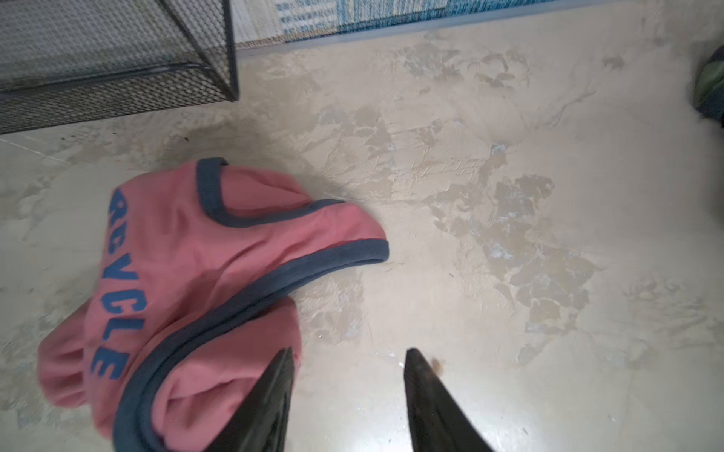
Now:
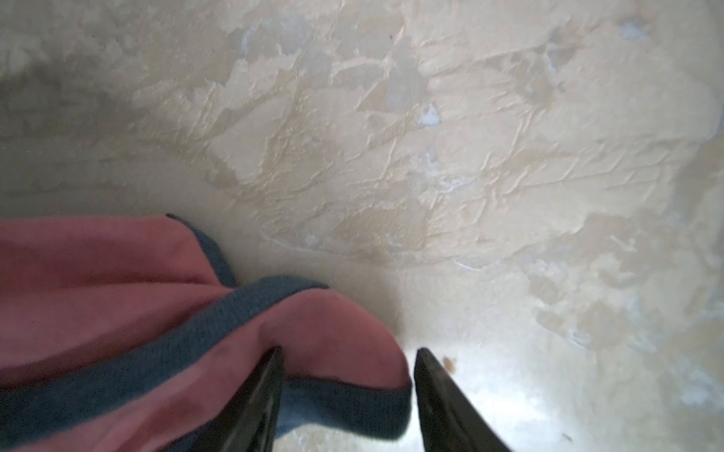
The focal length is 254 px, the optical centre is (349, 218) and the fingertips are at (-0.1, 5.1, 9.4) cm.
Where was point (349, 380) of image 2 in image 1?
[367, 237]
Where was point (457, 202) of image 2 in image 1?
[402, 179]
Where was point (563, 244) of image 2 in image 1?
[443, 195]
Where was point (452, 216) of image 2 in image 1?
[401, 184]
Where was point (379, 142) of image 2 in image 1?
[372, 156]
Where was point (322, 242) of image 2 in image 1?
[348, 194]
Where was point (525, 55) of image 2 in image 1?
[424, 128]
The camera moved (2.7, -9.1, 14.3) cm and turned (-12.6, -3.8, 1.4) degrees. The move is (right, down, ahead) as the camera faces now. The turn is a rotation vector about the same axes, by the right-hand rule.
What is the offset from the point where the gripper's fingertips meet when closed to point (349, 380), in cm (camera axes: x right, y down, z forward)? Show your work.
Same point in image 1: (367, 237)
Lens distortion: small
Without the rotation = (367, 237) rotated by (12.6, 3.8, -1.4) degrees = (384, 180)
Parallax in y = 180 - 380 = -200 px
Pixels from centre = 180 - 218 = -38 px
Depth = (focal length × move down - pixels from centre × move ahead) / parallax = (254 × (-9.1) - (-38) × 14.3) / (-200) = (-2311.4 - (-543.4)) / (-200) = -1768 / (-200) = 8.8 cm
Right of the camera ≈ 0.0 cm
Down from the camera ≈ 5.3 cm
From the fingertips = (right, down, depth) - fingertips = (0.0, 5.3, 8.8) - (-0.1, 5.1, 9.4) = (0.1, 0.2, -0.6) cm
Between the fingers? yes
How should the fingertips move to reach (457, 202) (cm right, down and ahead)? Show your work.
Same point in image 1: (402, 179)
Lens distortion: small
Without the rotation = (402, 179) rotated by (12.6, 3.8, -1.4) degrees = (422, 116)
Parallax in y = 116 - 202 = -86 px
Pixels from centre = 116 - 218 = -102 px
Depth = (focal length × move down - pixels from centre × move ahead) / parallax = (254 × (-9.1) - (-102) × 14.3) / (-86) = (-2311.4 - (-1458.6)) / (-86) = -852.8 / (-86) = 9.9 cm
Right of the camera = (x - centre x) × depth / focal length = (457 - 349) × 9.9 / 254 = 4.2 cm
Down from the camera = (y - centre y) × depth / focal length = (202 - 218) × 9.9 / 254 = -0.6 cm
From the fingertips = (right, down, depth) - fingertips = (4.2, -0.6, 9.9) - (-0.1, 5.1, 9.4) = (4.3, -5.7, 0.5) cm
Between the fingers? no
